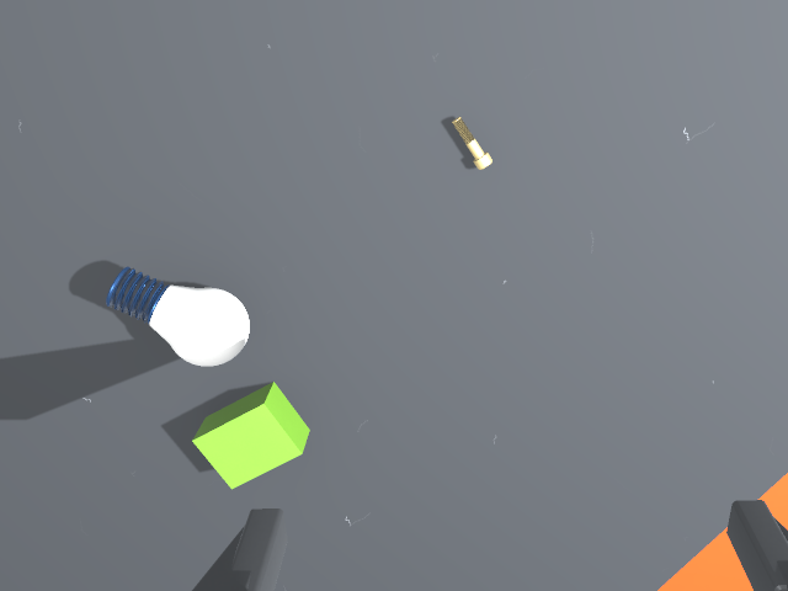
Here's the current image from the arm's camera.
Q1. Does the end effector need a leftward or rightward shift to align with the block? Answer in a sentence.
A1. It's left for the block.

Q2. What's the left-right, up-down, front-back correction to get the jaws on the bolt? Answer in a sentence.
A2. That's 0.3 cm to the left, 4.2 cm up and 14.6 cm forward.

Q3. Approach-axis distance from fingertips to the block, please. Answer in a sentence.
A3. The block is 12.5 cm ahead.

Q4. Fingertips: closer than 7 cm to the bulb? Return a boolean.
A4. False

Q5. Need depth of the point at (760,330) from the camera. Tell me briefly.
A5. Depth: 29.9 cm.

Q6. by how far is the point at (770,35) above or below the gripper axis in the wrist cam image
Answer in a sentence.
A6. That's 7.8 cm up, gripper frame.

